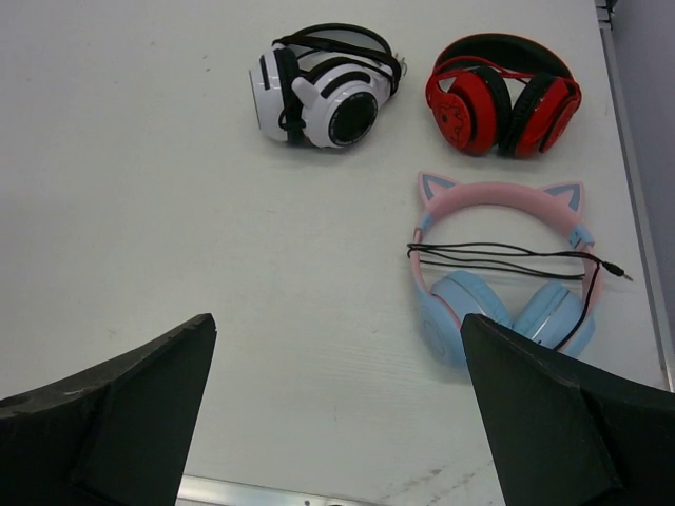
(1) The headphones at pixel (496, 198) from pixel (45, 461), distance?
Solution: 44.6 centimeters
(2) Give me the direct distance from pixel (555, 84) to pixel (46, 489).
Solution: 48.1 centimeters
(3) Work out how far pixel (45, 461) is from the camera's viewpoint.
Solution: 6.5 centimeters
(4) Say the depth of the headphones at pixel (496, 198).
Solution: 44.5 centimeters
